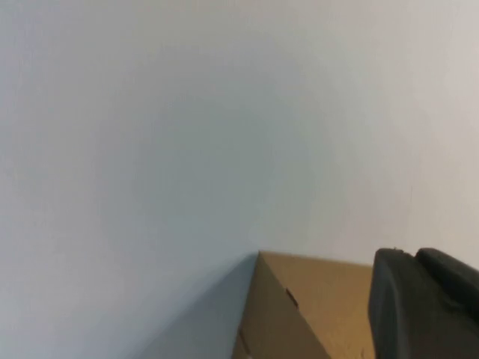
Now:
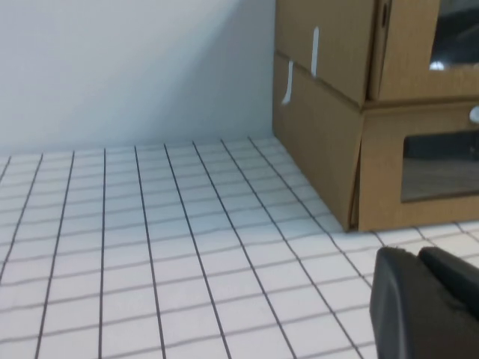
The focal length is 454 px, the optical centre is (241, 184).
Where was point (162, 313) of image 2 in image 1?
out of view
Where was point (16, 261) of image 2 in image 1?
out of view
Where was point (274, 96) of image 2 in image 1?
out of view
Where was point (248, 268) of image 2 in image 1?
out of view
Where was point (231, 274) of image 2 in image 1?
out of view
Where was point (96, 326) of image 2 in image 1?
out of view
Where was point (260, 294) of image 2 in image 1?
out of view
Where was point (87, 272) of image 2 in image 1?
out of view
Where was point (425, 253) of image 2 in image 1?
on the gripper
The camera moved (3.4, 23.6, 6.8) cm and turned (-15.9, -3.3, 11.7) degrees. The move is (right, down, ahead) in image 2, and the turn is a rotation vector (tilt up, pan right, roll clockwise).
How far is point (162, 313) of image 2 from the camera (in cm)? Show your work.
Match in image 1: out of view, so can't triangulate
Depth by eye ≈ 39.3 cm
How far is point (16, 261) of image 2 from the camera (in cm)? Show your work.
Match in image 1: out of view, so can't triangulate
Depth by eye ≈ 47.2 cm
